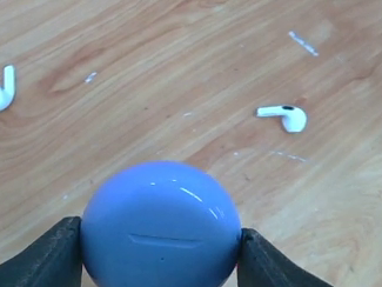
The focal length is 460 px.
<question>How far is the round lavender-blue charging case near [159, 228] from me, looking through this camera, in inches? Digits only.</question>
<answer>5.0</answer>
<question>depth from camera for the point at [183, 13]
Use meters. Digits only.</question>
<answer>0.331</answer>
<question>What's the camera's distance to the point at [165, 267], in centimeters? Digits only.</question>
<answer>13.1</answer>
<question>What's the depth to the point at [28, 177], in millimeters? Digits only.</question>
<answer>263</answer>
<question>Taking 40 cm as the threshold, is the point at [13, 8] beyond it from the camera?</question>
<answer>No.</answer>
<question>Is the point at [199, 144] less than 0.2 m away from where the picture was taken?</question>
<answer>No.</answer>
